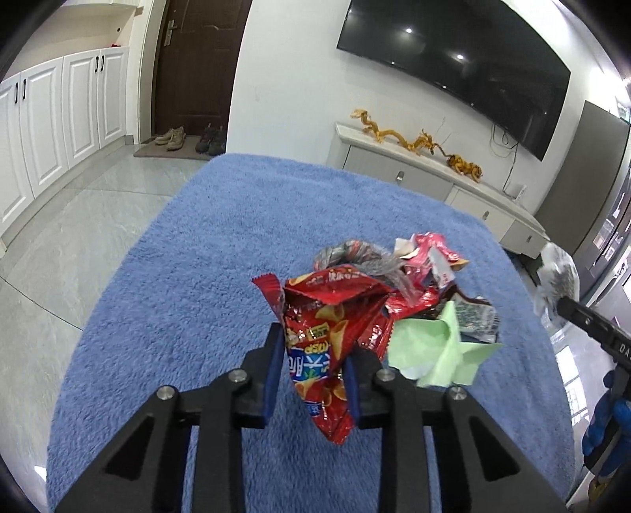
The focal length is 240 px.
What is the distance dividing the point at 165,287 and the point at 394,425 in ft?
0.66

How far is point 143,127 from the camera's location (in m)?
1.39

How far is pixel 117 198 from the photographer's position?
0.99 m

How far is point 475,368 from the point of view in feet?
0.56

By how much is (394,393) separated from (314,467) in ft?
0.34

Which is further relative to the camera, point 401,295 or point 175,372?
point 401,295

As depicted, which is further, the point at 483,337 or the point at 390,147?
the point at 390,147

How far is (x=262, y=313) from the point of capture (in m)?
0.19

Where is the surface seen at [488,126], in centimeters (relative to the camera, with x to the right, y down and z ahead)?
(111.2, -88.3, 103.9)

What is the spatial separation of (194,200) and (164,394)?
0.898 feet

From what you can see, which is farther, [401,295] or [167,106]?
[167,106]

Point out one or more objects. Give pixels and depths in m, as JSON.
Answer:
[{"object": "grey-red crumpled wrapper", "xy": [351, 257], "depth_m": 0.244}, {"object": "green paper", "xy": [442, 351], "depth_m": 0.163}, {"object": "red chip bag", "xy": [327, 336], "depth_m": 0.102}, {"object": "blue fluffy cloth", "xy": [197, 296], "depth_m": 0.188}]

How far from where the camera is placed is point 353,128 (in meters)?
1.14

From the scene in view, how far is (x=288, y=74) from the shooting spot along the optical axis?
966 millimetres

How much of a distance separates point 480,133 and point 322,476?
172.9cm

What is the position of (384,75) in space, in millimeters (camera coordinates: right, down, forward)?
(374, -996, 940)

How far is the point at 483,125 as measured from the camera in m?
1.04

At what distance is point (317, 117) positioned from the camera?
114.4 cm
